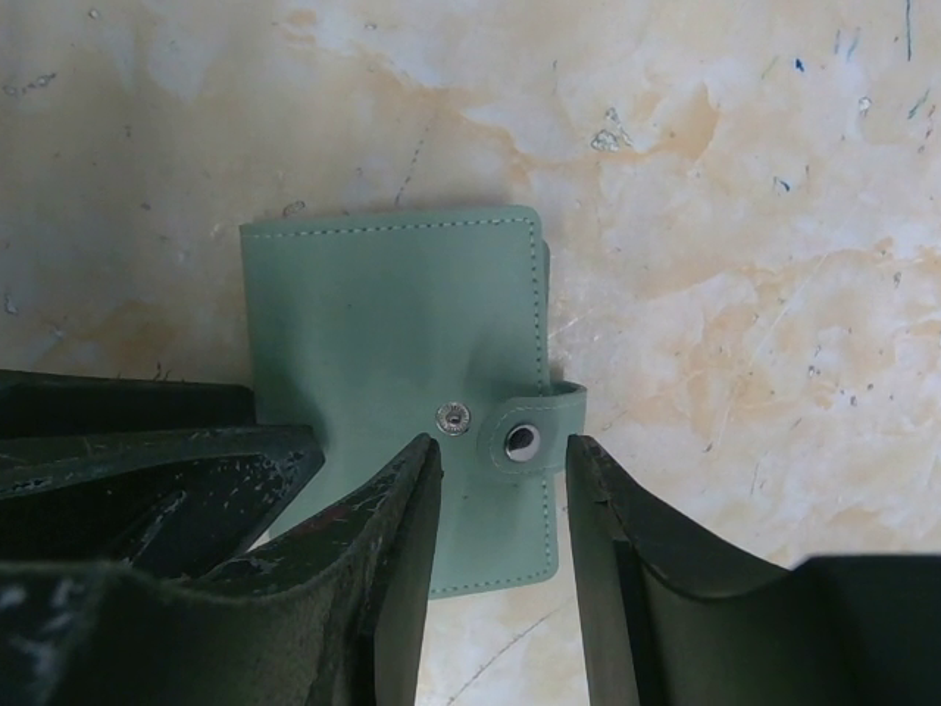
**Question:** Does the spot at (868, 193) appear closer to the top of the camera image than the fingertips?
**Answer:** yes

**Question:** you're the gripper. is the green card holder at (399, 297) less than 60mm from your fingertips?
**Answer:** yes

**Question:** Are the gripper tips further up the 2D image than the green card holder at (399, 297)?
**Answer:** no

